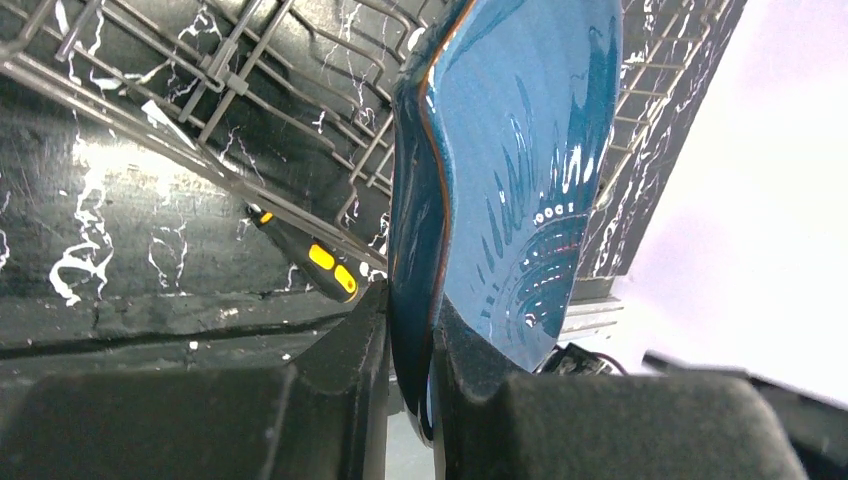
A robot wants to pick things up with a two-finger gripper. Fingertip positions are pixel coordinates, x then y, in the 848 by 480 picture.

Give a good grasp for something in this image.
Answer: [[258, 265], [311, 188]]

